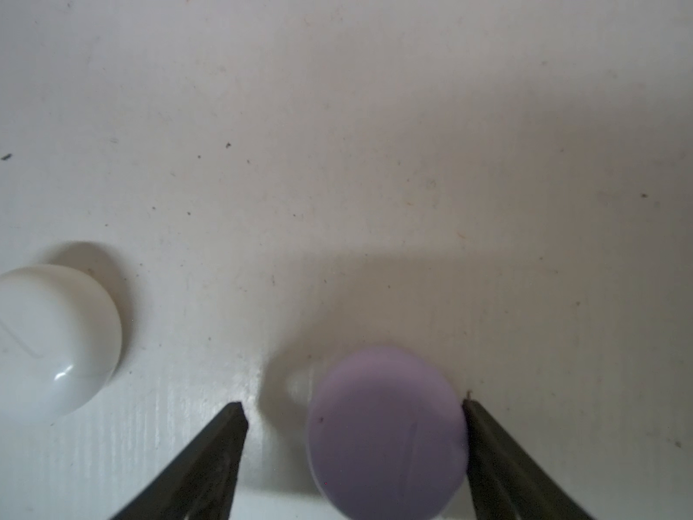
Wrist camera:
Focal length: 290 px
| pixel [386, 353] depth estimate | 99 millimetres |
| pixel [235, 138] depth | 109 millimetres |
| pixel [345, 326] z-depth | 107 millimetres |
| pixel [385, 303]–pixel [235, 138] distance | 80 millimetres |
